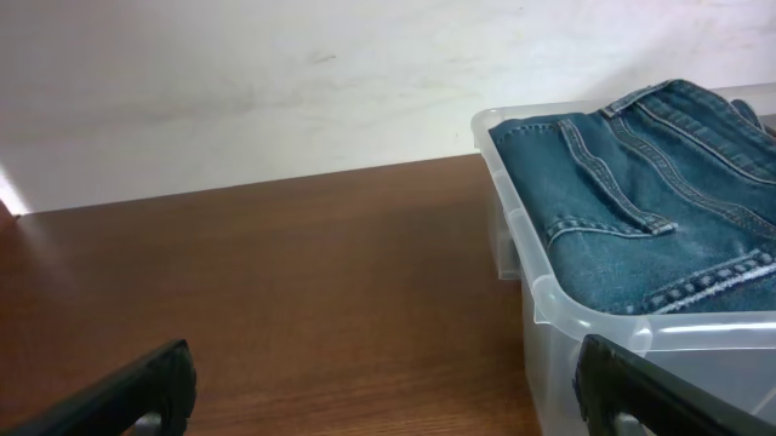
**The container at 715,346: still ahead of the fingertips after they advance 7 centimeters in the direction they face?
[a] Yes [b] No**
[b]

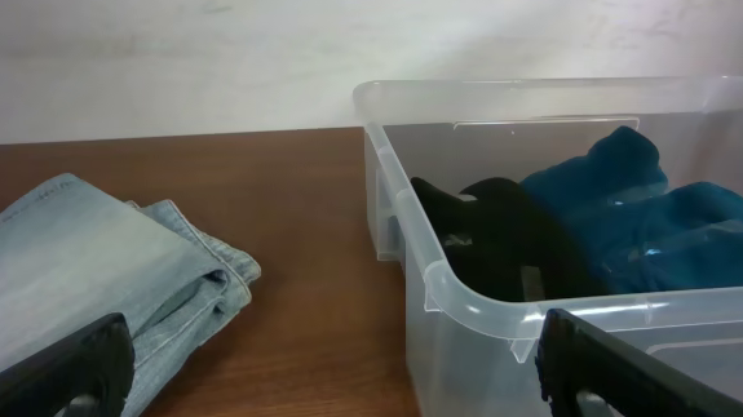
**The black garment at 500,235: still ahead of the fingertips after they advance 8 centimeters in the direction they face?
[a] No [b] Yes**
[b]

